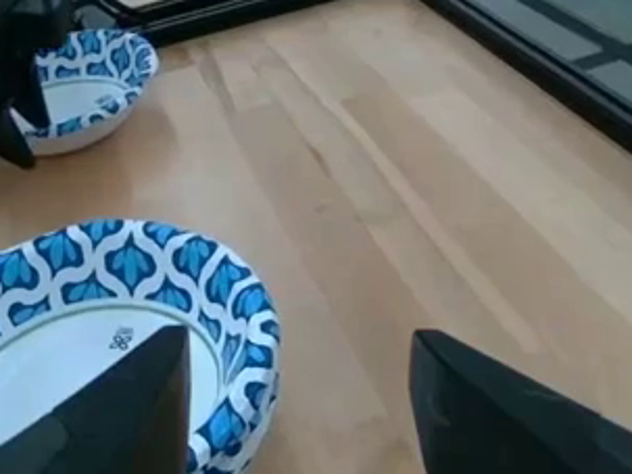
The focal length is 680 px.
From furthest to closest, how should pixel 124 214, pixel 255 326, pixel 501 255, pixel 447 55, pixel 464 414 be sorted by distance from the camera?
pixel 447 55
pixel 124 214
pixel 501 255
pixel 255 326
pixel 464 414

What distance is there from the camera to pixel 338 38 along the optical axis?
0.673m

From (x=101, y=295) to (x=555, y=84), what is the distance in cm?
39.4

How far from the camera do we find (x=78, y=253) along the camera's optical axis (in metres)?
0.362

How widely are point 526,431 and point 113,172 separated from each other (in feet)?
1.642

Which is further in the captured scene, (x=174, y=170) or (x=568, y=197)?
(x=174, y=170)

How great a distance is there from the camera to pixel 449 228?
1.495 ft

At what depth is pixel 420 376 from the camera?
10.3 cm

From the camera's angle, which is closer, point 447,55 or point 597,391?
point 597,391

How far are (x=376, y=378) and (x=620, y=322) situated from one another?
0.138 meters

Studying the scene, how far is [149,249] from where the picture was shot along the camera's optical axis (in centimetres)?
36.2

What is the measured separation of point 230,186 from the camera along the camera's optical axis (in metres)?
0.508

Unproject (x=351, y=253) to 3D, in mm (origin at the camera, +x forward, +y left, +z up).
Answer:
(444, -21, -11)

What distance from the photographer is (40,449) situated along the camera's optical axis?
0.207 ft

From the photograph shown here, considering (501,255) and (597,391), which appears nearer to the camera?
(597,391)

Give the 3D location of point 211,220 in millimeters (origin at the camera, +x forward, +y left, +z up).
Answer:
(480, 75, 12)

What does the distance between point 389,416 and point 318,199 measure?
0.184 metres

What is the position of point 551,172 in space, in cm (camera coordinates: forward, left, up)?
(49.3, -16.1, 4.4)

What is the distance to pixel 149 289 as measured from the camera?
0.366m

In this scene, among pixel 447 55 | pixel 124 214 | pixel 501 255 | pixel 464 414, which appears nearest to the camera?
pixel 464 414

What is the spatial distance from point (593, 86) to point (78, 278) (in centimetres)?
40.6

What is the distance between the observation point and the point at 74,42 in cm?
63.5

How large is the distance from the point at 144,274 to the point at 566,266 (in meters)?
0.250
